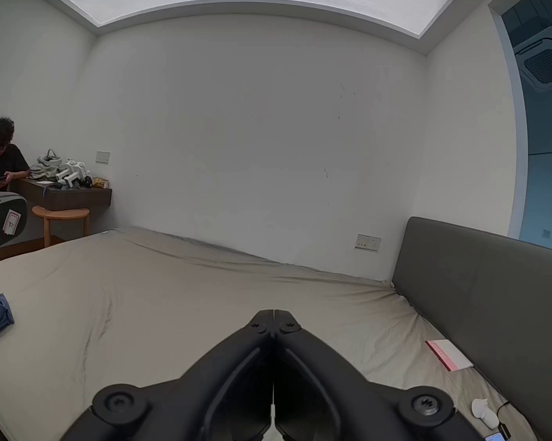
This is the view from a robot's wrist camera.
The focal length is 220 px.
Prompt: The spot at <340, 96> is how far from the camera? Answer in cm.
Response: 133.4 centimetres or so.

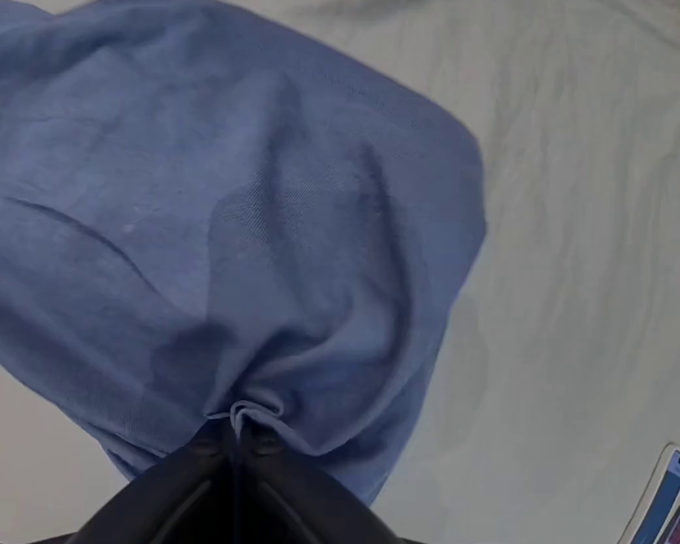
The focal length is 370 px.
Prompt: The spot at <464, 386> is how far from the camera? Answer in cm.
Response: 16.4 centimetres or so.

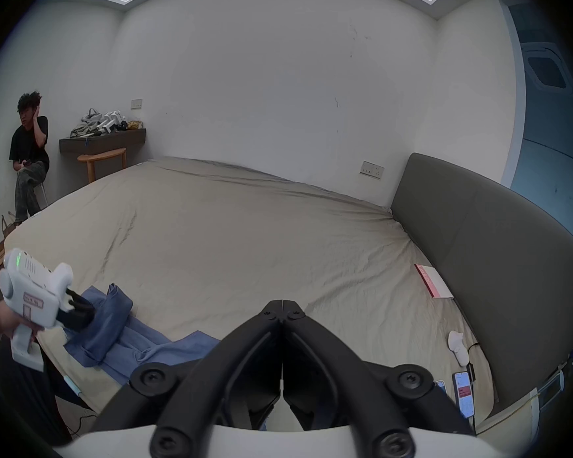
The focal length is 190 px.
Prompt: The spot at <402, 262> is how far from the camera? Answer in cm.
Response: 72.7 centimetres or so.

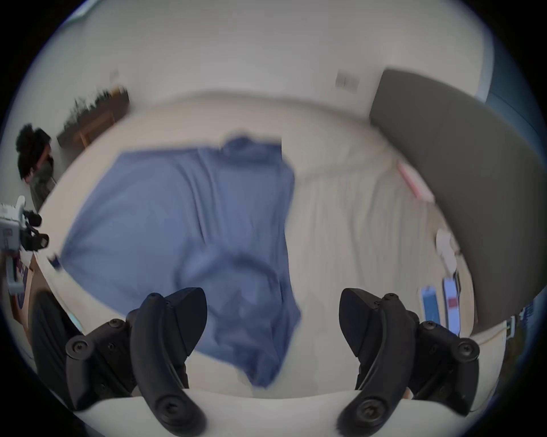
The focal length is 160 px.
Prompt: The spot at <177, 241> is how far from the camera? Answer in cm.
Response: 26.3 centimetres or so.

